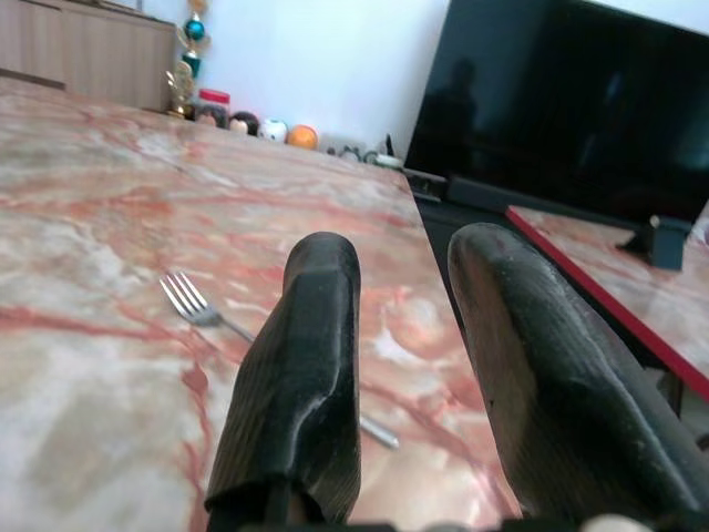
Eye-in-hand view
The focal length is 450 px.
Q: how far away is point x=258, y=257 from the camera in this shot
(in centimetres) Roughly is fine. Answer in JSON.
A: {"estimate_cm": 42}
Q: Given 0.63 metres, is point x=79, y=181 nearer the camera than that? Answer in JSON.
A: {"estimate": true}
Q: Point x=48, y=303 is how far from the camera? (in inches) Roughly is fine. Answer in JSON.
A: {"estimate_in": 11}
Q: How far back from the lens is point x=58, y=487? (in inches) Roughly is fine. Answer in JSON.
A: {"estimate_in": 7}
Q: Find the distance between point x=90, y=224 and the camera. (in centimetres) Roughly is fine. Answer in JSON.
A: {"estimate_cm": 40}
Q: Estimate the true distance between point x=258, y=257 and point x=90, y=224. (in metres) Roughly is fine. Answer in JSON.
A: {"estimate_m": 0.15}
